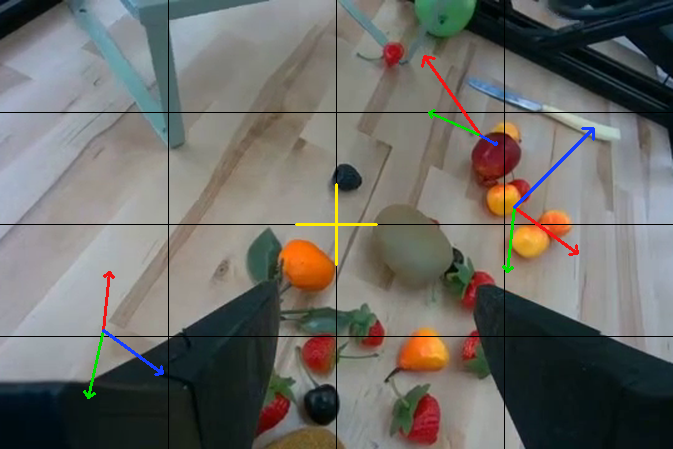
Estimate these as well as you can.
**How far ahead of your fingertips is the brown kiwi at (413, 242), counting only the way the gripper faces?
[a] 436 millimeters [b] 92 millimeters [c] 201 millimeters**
[c]

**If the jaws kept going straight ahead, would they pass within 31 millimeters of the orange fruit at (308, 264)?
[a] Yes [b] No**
[b]

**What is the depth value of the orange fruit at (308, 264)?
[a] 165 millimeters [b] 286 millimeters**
[b]

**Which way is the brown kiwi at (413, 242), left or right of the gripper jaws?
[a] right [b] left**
[a]

